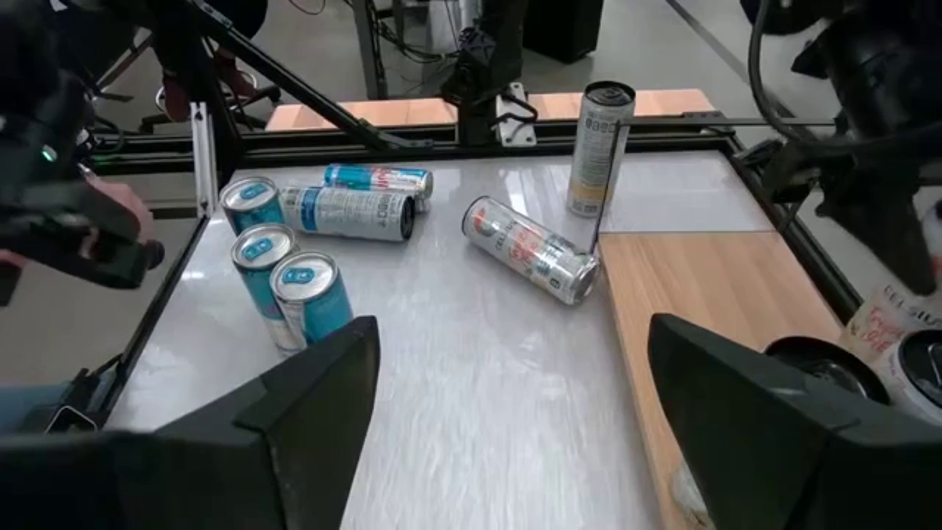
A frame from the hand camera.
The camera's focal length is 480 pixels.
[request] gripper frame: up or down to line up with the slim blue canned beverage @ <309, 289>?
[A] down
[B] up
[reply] [A] down
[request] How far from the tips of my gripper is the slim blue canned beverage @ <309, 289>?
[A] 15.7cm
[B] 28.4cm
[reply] [B] 28.4cm
